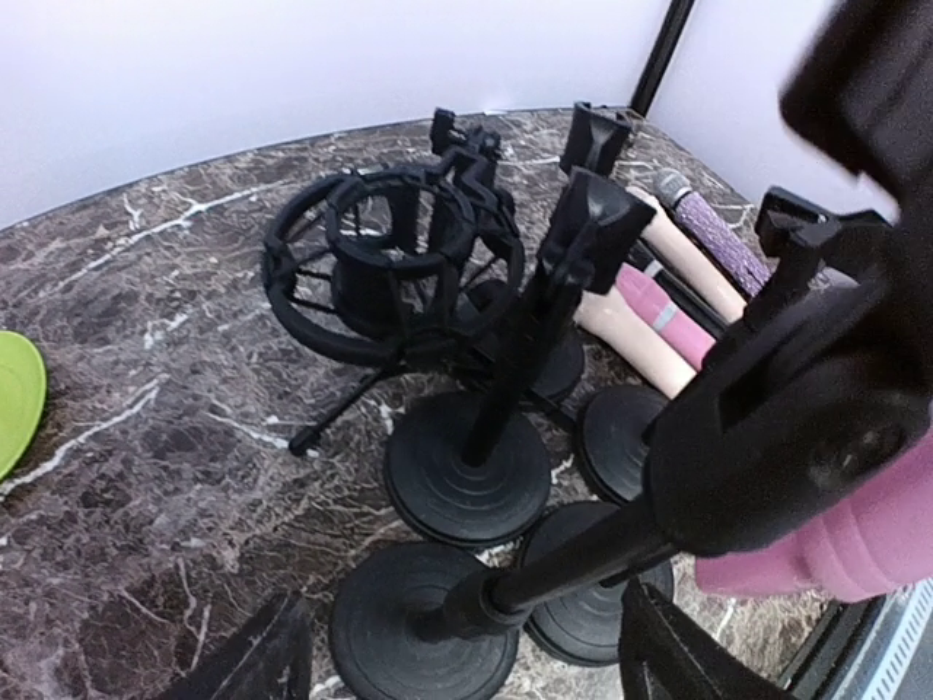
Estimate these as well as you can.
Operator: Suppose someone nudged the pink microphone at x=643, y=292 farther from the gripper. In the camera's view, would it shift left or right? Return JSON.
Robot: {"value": "right"}
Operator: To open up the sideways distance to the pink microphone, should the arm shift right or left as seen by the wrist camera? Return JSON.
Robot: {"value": "left"}
